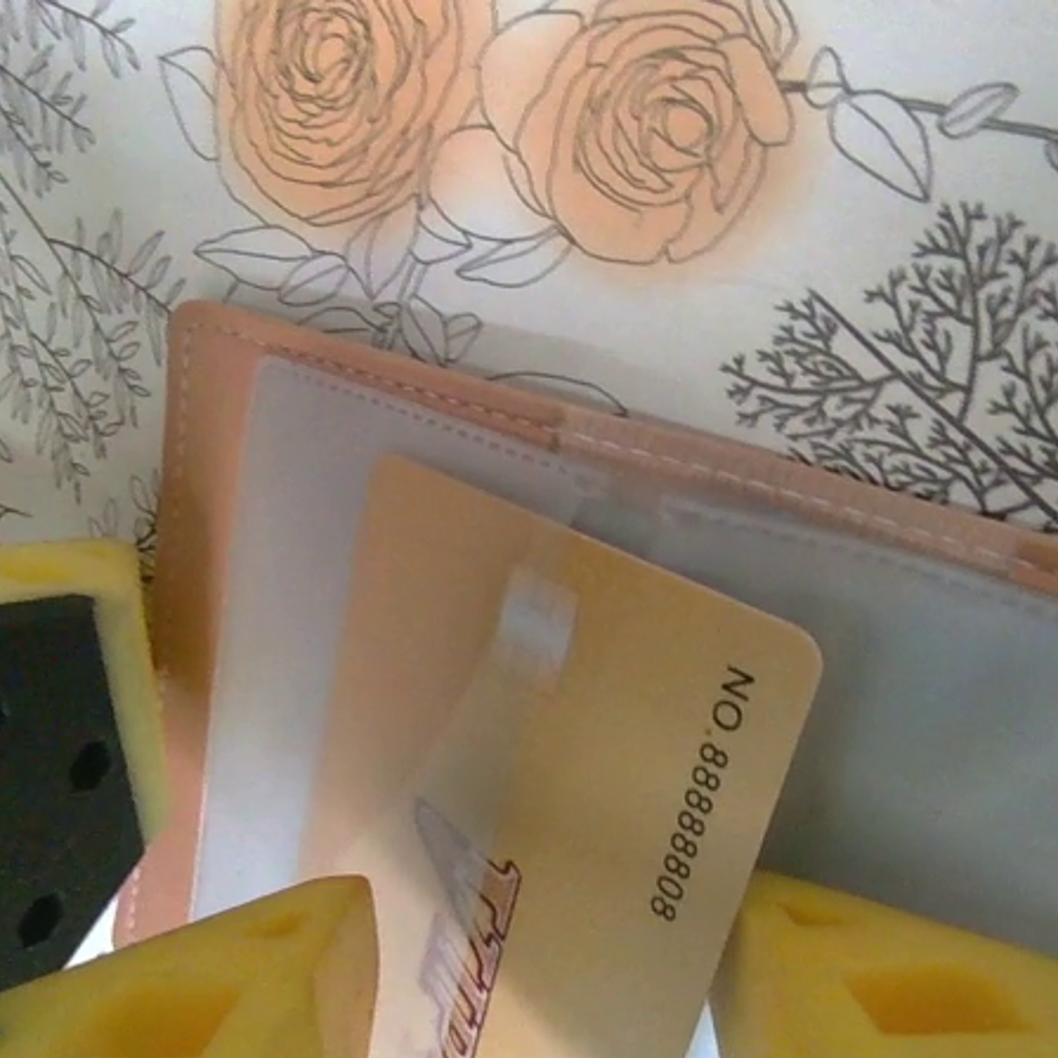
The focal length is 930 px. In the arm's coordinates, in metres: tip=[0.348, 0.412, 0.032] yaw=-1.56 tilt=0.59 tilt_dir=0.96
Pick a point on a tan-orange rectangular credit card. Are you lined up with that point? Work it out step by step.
Tan-orange rectangular credit card: pixel (563, 726)
Where the gripper would land: (554, 906)
Offset right in the image ≈ 0.000 m
Offset up in the image ≈ 0.020 m
Image right, in the arm's axes = (cos(yaw), sin(yaw)) = (cos(-1.56), sin(-1.56)) = (0.011, -1.000)
Image up, in the arm's axes = (-sin(yaw), cos(yaw)) = (1.000, 0.011)
Move = offset right × image right + offset up × image up = 0.000 × (0.011, -1.000) + 0.020 × (1.000, 0.011) = (0.020, 0.000) m
Goal = tip + move = (0.348, 0.412) + (0.020, 0.000) = (0.368, 0.412) m
Length of the move = √(0.020² + 0.000²) = 0.02000 m
Lined up (within 0.02 m)? 0.02000 ≥ 0.02, so no
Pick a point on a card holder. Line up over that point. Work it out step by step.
Card holder: pixel (1035, 766)
Where the gripper would land: (554, 906)
Offset right in the image ≈ 0.043 m
Offset up in the image ≈ 0.018 m
Image right, in the arm's axes = (cos(yaw), sin(yaw)) = (cos(-1.56), sin(-1.56)) = (0.011, -1.000)
Image up, in the arm's axes = (-sin(yaw), cos(yaw)) = (1.000, 0.011)
Move = offset right × image right + offset up × image up = 0.043 × (0.011, -1.000) + 0.018 × (1.000, 0.011) = (0.018, -0.043) m
Goal = tip + move = (0.348, 0.412) + (0.018, -0.043) = (0.366, 0.369) m
Length of the move = √(0.018² + (-0.043)²) = 0.047 m
Lined up before the move (within 0.02 m)? 0.047 ≥ 0.02, so no
